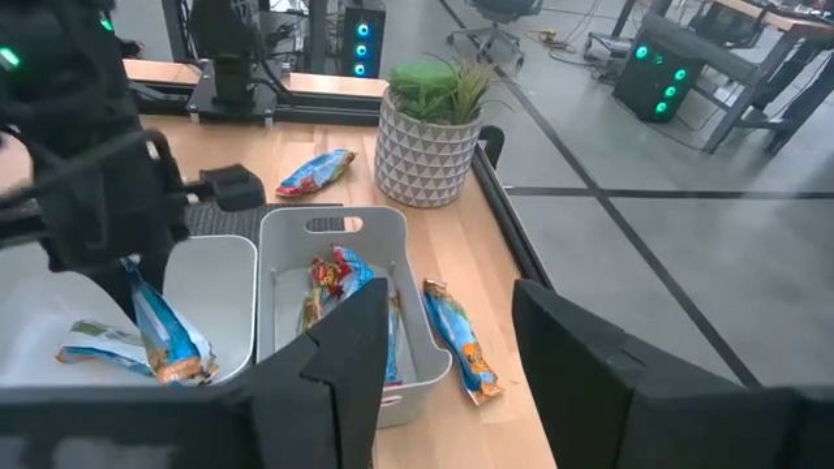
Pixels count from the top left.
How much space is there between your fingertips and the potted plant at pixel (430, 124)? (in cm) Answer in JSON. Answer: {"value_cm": 40.6}
